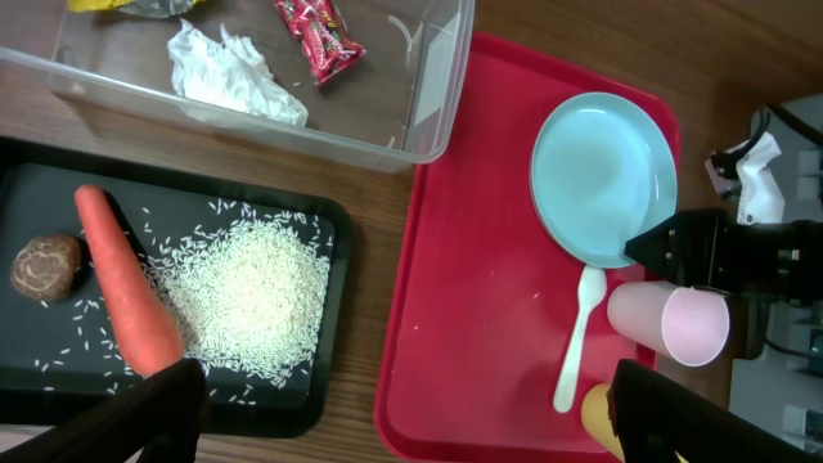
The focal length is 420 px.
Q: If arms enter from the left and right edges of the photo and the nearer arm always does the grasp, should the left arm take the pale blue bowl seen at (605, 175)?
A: no
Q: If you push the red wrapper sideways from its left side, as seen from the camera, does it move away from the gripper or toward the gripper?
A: toward the gripper
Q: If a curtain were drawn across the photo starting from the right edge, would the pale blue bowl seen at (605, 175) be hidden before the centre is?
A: yes
